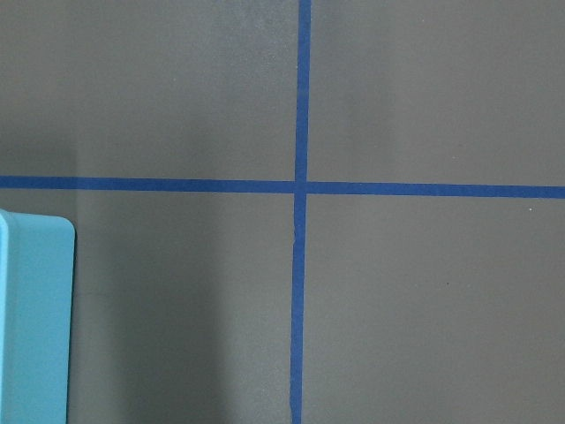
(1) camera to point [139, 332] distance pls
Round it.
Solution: 0.35 m.
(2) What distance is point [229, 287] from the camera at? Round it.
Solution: 0.35 m.
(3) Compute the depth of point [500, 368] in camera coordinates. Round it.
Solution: 0.36 m.
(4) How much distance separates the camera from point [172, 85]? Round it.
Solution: 0.34 m.
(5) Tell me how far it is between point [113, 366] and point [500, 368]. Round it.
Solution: 0.34 m.
